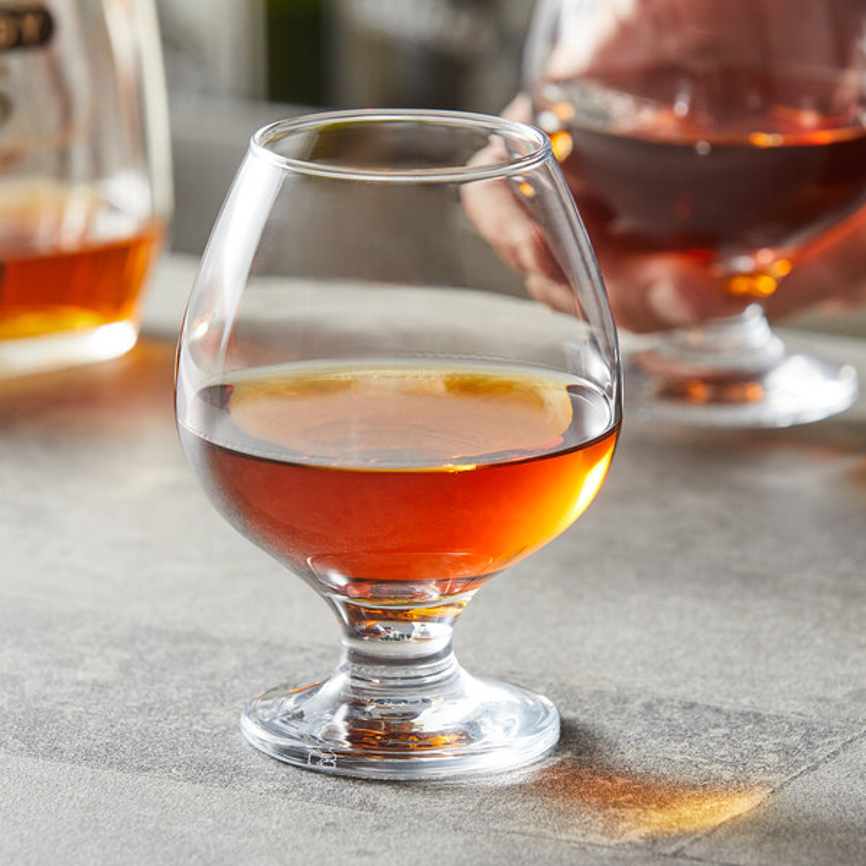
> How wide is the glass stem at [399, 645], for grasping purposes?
About 0.9 inches.
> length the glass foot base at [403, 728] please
About 2.5 inches.
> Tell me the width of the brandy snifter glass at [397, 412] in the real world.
About 3.4 inches.
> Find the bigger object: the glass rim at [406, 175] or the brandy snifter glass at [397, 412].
The brandy snifter glass.
